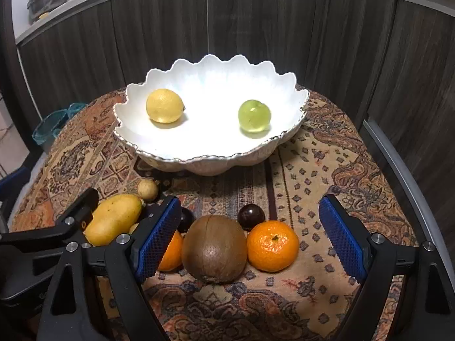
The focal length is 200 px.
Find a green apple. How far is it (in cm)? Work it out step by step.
Location: (254, 116)
Edge pixels: (253, 134), (255, 99)
Apparent size = √((255 - 253)² + (134 - 99)²) = 35 px
Actual size ≈ 4.9 cm
Depth = focal length · actual size / apparent size = 200 · 4.9 / 35 = 28.0 cm
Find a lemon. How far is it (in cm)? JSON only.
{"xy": [164, 105], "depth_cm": 28.0}
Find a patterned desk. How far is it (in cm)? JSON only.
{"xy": [328, 152], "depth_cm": 28.1}
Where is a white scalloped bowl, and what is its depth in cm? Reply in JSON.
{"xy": [211, 158], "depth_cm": 17.5}
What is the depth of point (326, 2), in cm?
58.8
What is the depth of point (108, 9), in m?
0.530
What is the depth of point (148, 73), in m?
0.325
